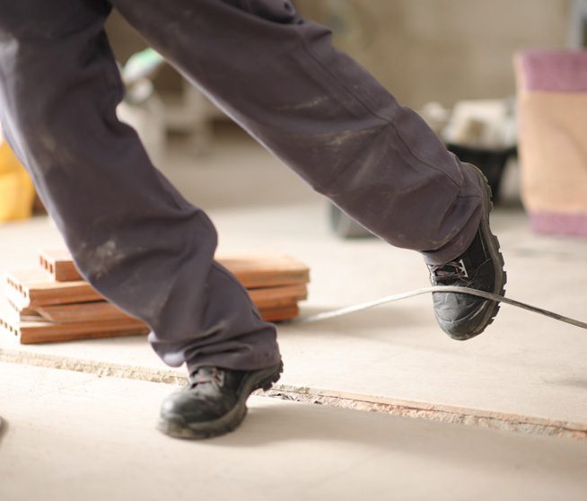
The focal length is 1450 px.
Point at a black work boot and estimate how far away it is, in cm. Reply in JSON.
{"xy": [471, 276], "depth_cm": 234.7}
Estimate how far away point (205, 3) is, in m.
1.993
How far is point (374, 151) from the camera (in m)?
2.090
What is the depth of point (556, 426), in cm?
216.8
